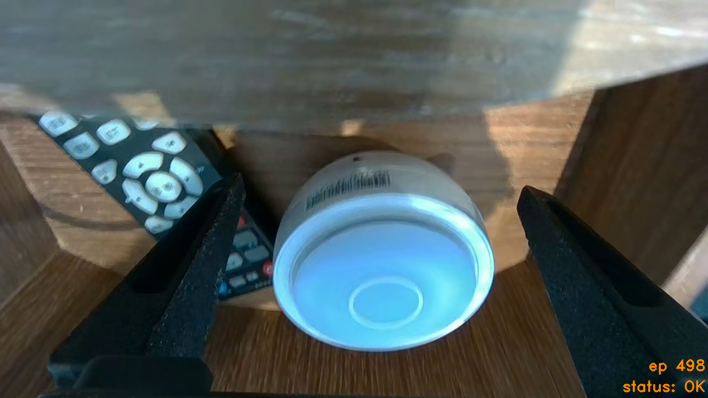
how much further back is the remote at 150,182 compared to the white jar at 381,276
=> 25 millimeters
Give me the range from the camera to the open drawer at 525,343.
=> 165 millimeters
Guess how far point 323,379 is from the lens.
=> 181 millimeters
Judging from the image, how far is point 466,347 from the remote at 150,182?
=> 162 millimeters
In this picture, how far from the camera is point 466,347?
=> 177 millimeters
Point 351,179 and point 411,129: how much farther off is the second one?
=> 36 millimeters
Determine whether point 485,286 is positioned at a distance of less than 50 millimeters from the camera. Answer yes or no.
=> no
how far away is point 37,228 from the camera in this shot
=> 172 millimeters
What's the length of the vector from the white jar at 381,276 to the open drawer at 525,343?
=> 93 millimeters
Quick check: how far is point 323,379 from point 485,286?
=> 101 millimeters
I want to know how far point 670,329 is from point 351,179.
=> 85 millimeters
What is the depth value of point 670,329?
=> 67 millimeters
